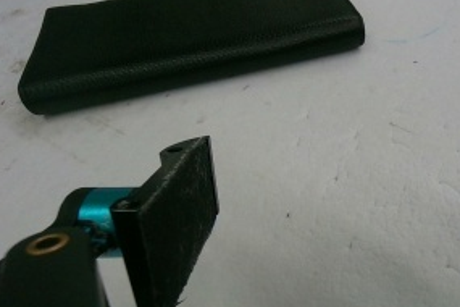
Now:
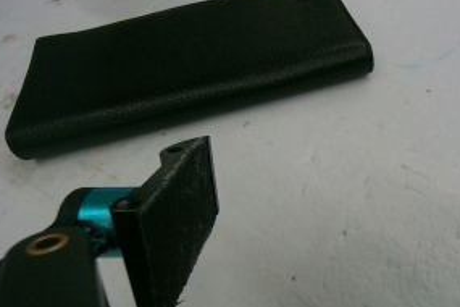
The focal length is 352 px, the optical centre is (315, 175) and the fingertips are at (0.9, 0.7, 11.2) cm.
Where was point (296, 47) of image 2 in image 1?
[293, 19]
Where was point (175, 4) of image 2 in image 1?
out of view
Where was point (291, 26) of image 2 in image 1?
[289, 1]
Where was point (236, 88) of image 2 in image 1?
[237, 52]
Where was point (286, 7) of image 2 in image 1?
out of view
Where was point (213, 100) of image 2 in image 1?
[216, 64]
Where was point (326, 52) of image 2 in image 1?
[322, 24]
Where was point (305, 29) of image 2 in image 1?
[302, 4]
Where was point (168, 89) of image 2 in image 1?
[174, 52]
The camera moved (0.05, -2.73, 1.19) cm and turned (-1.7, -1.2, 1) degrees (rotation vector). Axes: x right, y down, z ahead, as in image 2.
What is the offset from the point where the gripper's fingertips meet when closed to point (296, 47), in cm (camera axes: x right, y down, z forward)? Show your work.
Match in image 1: (293, 19)
Lens distortion: small
With the camera's turn undone = (293, 19) rotated by (1.7, 1.2, -1) degrees = (297, 7)
Disparity in y = 7 - 47 = -40 px
Pixels from centre = 7 - 175 = -168 px
Depth = (focal length * move down - pixels from centre * move ahead) / disparity = (352 * (-2.73) - (-168) * 1.19) / (-40) = (-960.96 - (-199.92)) / (-40) = -761.04 / (-40) = 19.0 cm
Right of the camera = (x - centre x) * depth / focal length = (296 - 315) * 19.0 / 352 = -1.0 cm
Down from the camera = (y - centre y) * depth / focal length = (47 - 175) * 19.0 / 352 = -6.9 cm
Offset = (right, down, depth) - fingertips = (-1.0, -6.9, 19.0) - (0.9, 0.7, 11.2) = (-1.9, -7.6, 7.8) cm
Would closing now pinch that exact spot? no
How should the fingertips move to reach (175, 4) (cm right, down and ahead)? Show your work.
Match in image 1: out of view, so can't triangulate
Depth by eye ~ 25.8 cm
Right of the camera ~ -10.4 cm
Down from the camera ~ -12.7 cm
Offset = (right, down, depth) - fingertips = (-10.4, -12.7, 25.8) - (0.9, 0.7, 11.2) = (-11.3, -13.4, 14.6) cm
Would closing now pinch that exact spot? no
